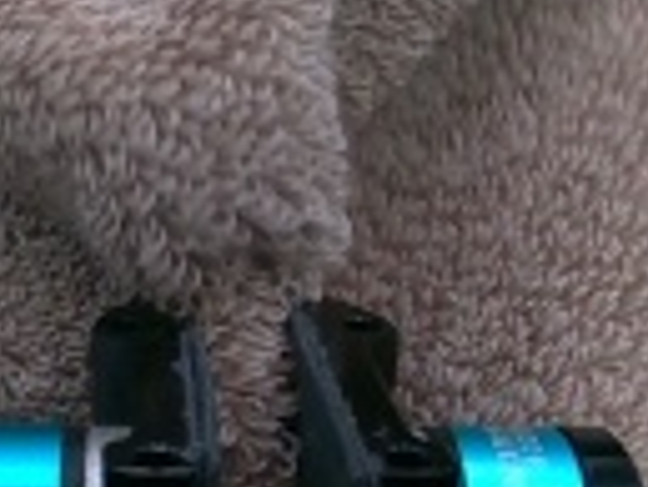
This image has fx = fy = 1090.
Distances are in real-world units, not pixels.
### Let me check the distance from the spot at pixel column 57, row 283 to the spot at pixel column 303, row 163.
27 millimeters

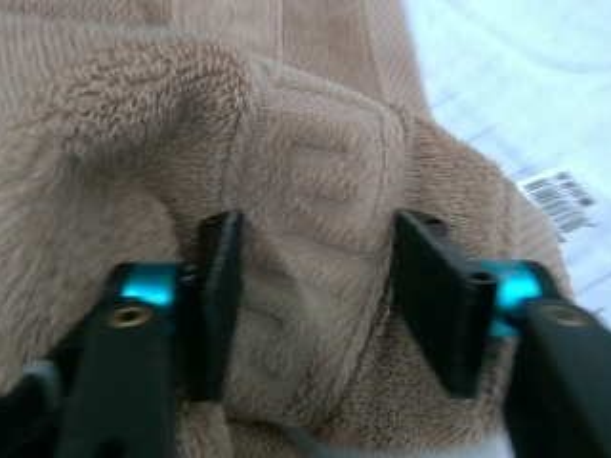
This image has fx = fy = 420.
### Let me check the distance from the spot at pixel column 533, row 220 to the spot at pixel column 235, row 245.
70 millimeters

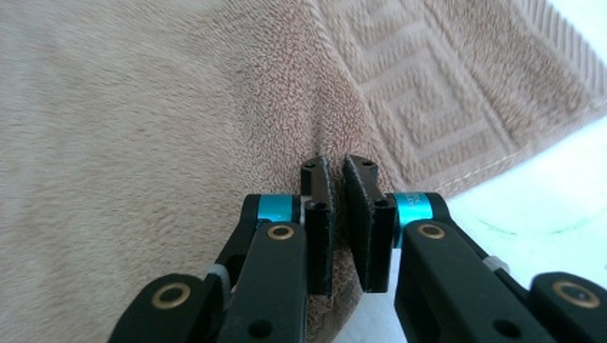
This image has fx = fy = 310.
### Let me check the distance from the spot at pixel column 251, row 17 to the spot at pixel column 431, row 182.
102 millimeters

